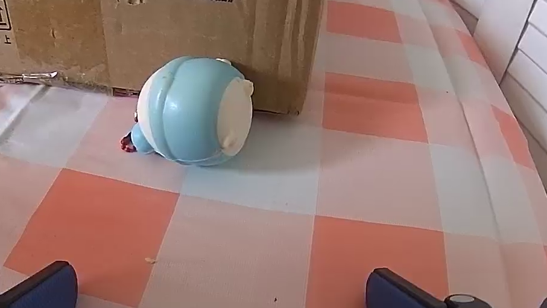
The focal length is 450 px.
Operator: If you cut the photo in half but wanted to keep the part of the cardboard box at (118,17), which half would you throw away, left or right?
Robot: Right.
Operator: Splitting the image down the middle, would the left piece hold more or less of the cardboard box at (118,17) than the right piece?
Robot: More.
